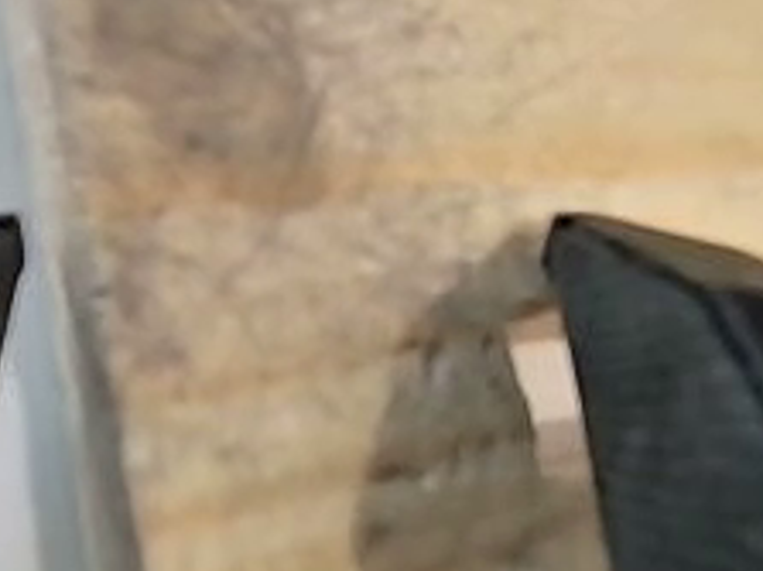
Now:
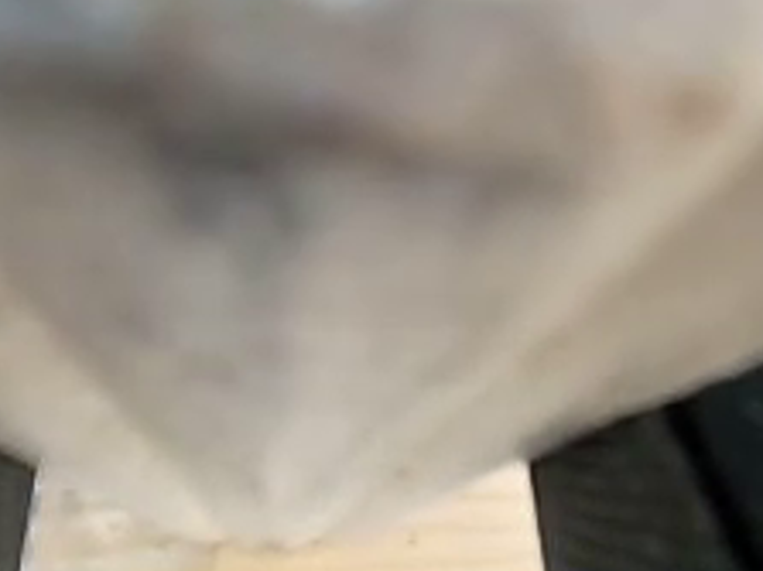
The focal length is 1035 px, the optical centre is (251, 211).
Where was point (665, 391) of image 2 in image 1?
moved
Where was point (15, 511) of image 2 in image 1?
on the gripper
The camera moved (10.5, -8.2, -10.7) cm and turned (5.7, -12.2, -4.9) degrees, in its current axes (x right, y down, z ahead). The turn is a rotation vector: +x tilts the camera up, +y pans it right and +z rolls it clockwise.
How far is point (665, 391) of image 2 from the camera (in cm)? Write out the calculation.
In image 1: it moved, so can't triangulate
Estimated depth ≈ 6.6 cm
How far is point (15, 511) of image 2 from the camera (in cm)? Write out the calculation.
In image 1: it moves with the camera, so can't triangulate
Estimated depth ≈ 8.5 cm
